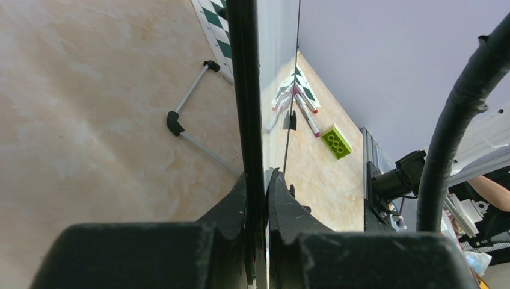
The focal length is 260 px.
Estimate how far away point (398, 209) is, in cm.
66.4
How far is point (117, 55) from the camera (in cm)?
25.7
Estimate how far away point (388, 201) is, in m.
0.60
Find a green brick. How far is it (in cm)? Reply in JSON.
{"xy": [335, 141], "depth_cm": 53.8}
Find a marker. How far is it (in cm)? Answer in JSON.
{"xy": [300, 102], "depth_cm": 54.2}
